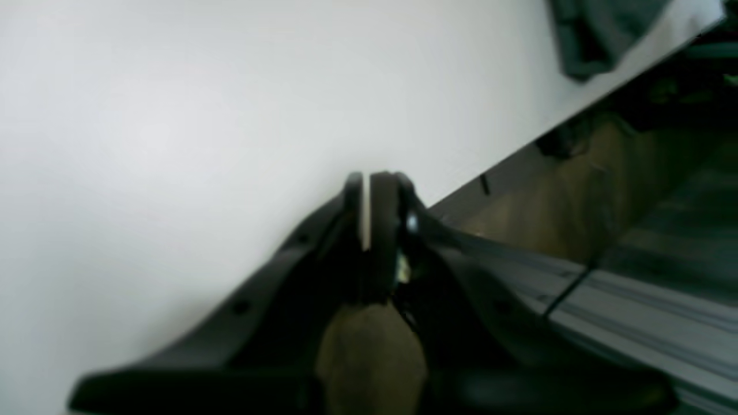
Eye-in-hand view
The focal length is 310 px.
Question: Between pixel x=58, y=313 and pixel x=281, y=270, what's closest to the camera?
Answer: pixel x=281, y=270

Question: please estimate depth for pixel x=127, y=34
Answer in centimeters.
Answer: 14.7

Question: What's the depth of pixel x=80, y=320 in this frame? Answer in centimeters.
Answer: 15.7

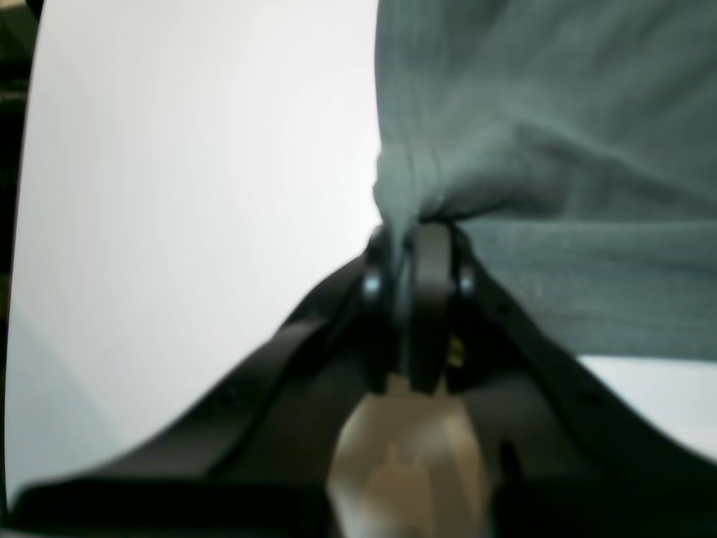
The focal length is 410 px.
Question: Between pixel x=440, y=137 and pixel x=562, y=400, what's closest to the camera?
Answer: pixel x=562, y=400

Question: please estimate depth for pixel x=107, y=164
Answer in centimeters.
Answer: 23.4

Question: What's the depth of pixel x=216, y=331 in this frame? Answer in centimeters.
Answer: 21.1

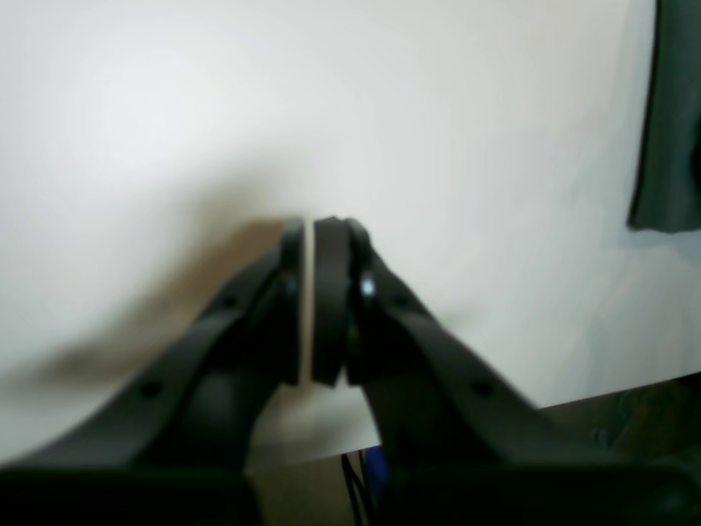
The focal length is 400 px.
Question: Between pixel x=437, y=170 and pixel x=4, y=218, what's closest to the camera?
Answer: pixel x=4, y=218

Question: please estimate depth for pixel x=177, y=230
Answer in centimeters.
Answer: 16.4

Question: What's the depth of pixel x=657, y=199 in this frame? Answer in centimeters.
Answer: 24.1

